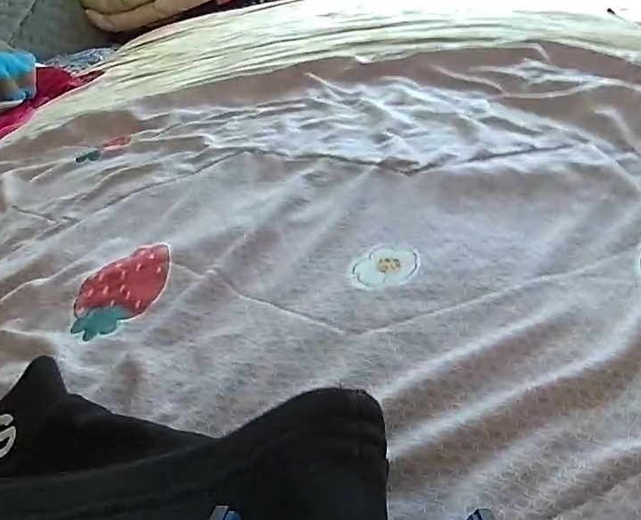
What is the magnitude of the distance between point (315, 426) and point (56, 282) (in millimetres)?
235

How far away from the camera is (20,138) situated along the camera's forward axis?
59.9 centimetres

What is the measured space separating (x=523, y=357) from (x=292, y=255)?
0.130 meters

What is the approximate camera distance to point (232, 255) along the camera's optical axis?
0.288 m

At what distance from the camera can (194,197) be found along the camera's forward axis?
35.9cm

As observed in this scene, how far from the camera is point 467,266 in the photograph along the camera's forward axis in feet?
0.798

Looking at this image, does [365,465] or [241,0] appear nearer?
[365,465]

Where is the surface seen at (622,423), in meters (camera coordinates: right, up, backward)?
(0.101, -0.050, -0.154)

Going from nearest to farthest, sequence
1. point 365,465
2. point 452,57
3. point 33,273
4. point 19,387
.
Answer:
point 365,465 → point 19,387 → point 33,273 → point 452,57

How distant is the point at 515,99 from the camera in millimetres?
406

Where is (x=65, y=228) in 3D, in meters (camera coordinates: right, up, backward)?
(-0.187, 0.031, -0.371)

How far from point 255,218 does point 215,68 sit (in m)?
0.537

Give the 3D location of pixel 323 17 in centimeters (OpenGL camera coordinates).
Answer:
(0.0, 50.9, -104.7)

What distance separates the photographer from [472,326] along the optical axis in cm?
21.0

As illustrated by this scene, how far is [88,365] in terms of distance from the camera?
23.9cm

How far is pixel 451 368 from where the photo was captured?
193mm

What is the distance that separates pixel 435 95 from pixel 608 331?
0.972 feet

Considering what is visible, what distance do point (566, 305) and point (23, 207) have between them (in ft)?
1.414

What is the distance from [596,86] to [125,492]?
42.8 cm

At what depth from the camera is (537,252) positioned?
242 millimetres

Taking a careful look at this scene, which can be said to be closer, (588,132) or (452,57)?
(588,132)

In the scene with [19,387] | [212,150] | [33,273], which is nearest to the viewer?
[19,387]

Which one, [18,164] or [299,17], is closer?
[18,164]
